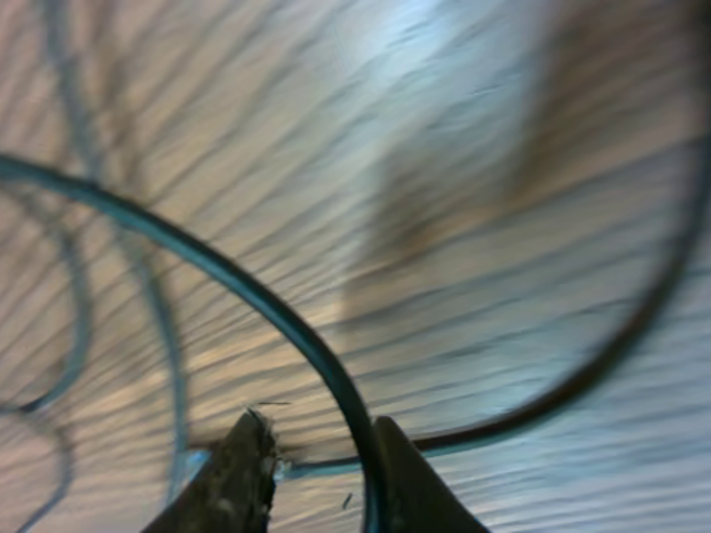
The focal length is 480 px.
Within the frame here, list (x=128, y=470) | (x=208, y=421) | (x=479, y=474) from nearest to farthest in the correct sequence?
(x=479, y=474) → (x=208, y=421) → (x=128, y=470)

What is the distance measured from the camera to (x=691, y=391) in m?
0.112

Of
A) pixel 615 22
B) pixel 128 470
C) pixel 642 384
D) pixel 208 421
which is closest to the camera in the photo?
pixel 615 22

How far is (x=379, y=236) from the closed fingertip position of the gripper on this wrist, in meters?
0.049

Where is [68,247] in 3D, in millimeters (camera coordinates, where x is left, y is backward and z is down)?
(95, -153, -6)

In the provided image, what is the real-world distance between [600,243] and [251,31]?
0.088 meters

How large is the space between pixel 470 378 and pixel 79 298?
13.2cm

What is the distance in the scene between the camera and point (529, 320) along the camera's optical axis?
0.116 m

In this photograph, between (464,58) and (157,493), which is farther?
(157,493)

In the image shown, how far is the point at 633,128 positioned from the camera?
93mm

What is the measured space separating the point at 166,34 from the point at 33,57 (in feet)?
0.148

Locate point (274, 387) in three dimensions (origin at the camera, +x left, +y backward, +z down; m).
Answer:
(0.026, -0.151, 0.038)

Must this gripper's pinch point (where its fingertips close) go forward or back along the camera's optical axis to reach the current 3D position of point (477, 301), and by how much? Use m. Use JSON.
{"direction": "forward", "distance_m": 0.023}

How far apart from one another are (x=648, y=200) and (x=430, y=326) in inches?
2.17

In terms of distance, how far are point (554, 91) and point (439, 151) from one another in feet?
0.081

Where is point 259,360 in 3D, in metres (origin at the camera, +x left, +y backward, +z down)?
(0.030, -0.149, 0.029)

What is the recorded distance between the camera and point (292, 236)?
0.125 meters

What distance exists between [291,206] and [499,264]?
0.052 metres

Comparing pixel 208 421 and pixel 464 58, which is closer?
pixel 464 58

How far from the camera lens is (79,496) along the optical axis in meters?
0.226

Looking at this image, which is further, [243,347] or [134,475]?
[134,475]

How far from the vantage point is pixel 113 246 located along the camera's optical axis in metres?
0.146

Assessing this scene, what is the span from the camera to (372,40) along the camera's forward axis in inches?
3.89

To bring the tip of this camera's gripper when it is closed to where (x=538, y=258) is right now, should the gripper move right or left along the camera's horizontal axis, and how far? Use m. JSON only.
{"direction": "right", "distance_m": 0.046}

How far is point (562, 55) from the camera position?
0.298 feet

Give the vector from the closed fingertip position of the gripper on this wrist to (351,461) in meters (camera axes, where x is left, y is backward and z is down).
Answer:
(-0.004, -0.061, 0.028)

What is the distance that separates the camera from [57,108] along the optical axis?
0.426 ft
